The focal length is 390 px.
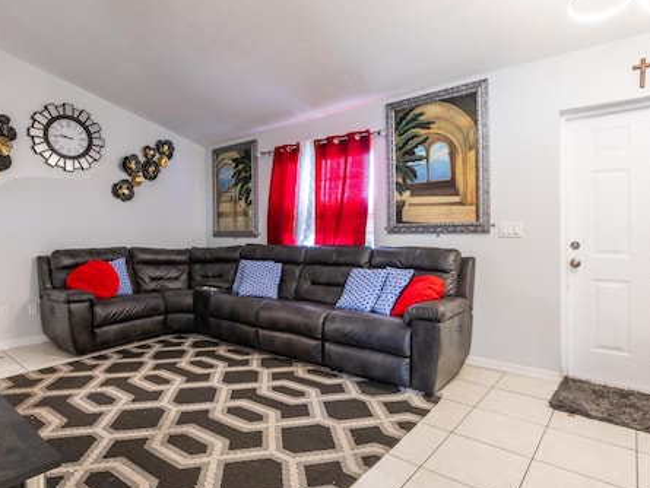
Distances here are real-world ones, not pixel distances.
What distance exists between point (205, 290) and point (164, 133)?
2217 millimetres

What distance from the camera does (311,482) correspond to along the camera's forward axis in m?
1.69

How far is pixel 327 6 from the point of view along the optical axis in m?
2.48

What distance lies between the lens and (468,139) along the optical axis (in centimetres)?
312

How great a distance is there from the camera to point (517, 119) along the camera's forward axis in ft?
9.59

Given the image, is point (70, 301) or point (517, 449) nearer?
point (517, 449)

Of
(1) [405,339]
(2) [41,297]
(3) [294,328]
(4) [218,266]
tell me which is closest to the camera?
(1) [405,339]

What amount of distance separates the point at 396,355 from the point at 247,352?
1418 mm

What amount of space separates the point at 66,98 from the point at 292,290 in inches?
123

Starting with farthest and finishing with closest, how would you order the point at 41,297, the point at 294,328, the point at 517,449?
the point at 41,297 → the point at 294,328 → the point at 517,449

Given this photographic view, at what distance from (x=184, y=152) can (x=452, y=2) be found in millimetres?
3842

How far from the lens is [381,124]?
3.65 metres

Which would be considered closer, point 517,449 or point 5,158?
point 517,449

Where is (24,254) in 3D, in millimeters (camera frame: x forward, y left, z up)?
(3774, 2950, -100)

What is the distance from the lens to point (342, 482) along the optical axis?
5.55 feet

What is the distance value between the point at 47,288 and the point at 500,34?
14.1 ft

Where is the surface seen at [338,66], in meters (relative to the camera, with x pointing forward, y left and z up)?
(3.13, -0.11, 1.45)

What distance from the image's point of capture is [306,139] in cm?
423

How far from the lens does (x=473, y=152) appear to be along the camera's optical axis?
10.2ft

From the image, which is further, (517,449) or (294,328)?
(294,328)

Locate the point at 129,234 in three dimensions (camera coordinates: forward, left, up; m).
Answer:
(4.56, 2.32, 0.12)

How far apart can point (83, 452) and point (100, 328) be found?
5.60 ft

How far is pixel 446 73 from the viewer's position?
3.08m
